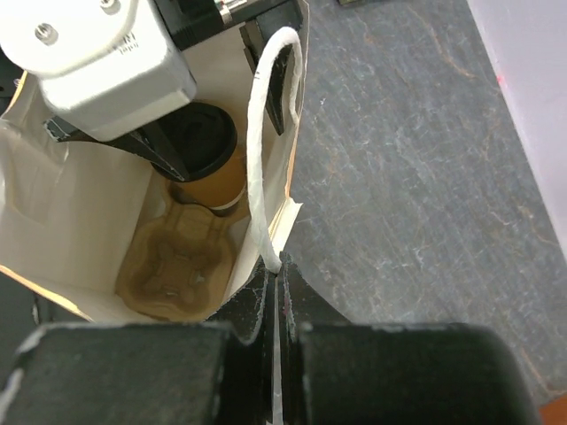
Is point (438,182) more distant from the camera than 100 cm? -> nope
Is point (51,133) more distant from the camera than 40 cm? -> nope
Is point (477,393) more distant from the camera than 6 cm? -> nope
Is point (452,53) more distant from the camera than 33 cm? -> yep
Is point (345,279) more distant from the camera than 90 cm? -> nope
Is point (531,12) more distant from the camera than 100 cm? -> nope
